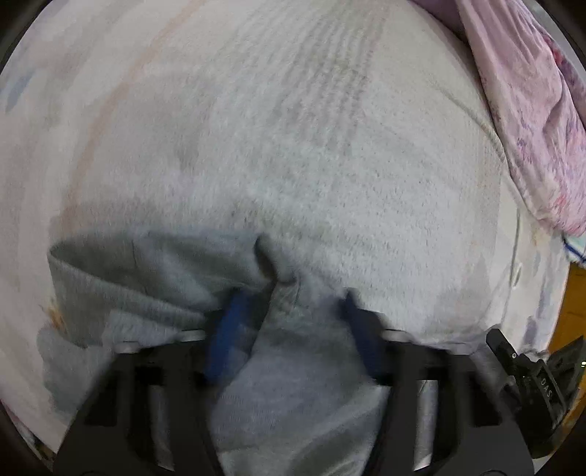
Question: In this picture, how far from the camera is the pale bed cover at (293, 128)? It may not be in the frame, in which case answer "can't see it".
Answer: around 0.107 m

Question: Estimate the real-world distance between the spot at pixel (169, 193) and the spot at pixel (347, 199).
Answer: around 0.091 m

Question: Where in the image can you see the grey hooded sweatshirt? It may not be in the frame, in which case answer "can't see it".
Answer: (154, 286)

